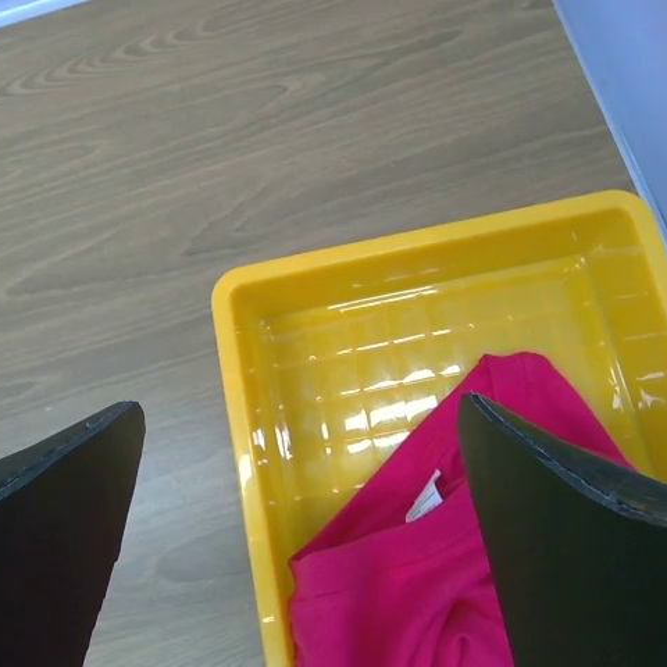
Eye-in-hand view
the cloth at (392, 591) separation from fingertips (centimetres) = 17
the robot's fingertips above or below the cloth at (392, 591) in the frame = above
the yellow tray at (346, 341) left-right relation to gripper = right
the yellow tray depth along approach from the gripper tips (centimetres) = 15
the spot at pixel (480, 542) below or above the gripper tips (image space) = below
